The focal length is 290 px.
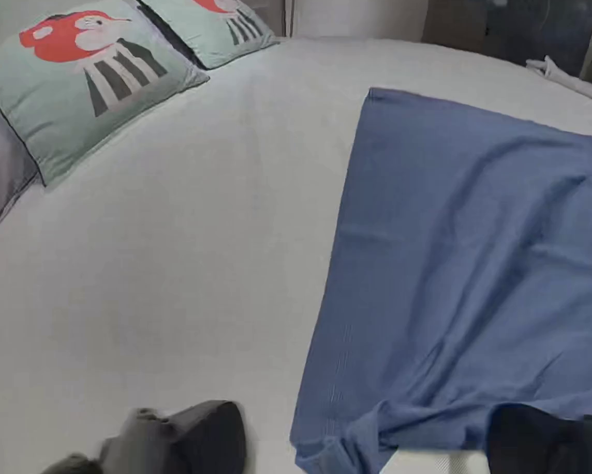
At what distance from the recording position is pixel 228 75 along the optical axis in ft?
2.039

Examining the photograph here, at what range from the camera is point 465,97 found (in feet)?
1.367

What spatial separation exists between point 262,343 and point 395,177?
17.5 centimetres

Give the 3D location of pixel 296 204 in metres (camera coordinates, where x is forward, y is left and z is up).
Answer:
(0.234, 0.000, 0.026)

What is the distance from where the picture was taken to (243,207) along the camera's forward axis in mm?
240

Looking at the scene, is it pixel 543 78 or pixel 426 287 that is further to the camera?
pixel 543 78

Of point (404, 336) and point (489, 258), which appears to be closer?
point (404, 336)

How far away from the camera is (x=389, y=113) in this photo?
13.78 inches

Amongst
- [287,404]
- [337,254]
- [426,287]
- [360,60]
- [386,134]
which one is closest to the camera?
[287,404]

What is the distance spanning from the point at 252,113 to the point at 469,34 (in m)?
1.769

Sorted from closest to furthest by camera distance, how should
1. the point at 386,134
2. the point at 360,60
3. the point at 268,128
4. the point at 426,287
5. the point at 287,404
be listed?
the point at 287,404, the point at 426,287, the point at 386,134, the point at 268,128, the point at 360,60

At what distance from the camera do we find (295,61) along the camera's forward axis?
0.659m

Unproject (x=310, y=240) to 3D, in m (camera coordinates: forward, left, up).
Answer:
(0.204, -0.010, -0.003)

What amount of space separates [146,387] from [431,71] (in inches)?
28.53

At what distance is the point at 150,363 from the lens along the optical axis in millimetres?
154

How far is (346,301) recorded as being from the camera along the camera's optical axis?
16.7 centimetres

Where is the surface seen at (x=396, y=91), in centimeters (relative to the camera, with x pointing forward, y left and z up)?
(40.7, -14.2, 23.0)

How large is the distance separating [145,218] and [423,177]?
0.250 meters

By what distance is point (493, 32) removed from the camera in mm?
1798

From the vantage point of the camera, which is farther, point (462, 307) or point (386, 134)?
point (386, 134)

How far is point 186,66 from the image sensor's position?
1.836ft

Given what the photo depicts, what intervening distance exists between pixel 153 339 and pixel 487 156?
33.6 cm

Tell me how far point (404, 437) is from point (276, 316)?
0.315 feet
